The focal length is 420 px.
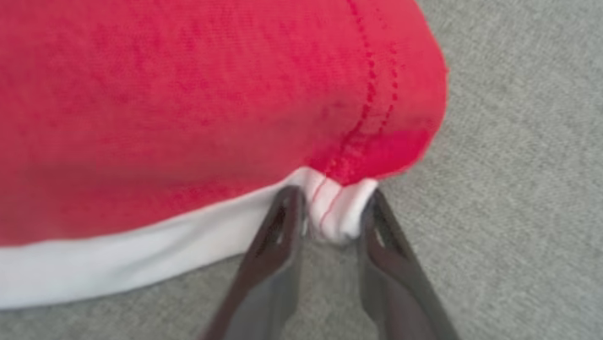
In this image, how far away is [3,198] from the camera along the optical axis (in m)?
0.083

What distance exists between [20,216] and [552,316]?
12.1 cm

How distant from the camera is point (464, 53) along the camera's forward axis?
117 mm

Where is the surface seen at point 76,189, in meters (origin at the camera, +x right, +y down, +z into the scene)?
(-0.046, 0.004, 0.086)

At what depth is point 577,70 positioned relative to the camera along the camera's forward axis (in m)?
0.124

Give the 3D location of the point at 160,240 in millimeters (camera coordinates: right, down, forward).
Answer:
(-29, 15, 89)

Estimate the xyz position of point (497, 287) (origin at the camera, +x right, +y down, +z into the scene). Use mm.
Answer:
(47, 28, 99)

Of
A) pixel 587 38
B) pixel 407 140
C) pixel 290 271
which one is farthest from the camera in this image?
pixel 587 38

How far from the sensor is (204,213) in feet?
0.302

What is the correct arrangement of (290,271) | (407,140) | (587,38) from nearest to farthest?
(290,271), (407,140), (587,38)

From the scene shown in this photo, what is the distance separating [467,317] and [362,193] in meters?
0.038

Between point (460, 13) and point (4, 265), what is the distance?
13.0 centimetres

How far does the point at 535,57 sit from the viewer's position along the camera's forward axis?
0.122m

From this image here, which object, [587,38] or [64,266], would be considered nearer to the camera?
[64,266]

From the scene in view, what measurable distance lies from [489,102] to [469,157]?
0.061 feet

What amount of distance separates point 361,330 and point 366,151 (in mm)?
40

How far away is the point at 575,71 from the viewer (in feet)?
0.406

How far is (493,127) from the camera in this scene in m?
0.112

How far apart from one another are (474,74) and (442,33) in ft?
0.049

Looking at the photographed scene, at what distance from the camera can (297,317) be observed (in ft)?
0.293

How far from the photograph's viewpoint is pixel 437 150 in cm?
10.6

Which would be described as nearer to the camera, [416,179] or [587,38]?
[416,179]

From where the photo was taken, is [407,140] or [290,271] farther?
[407,140]
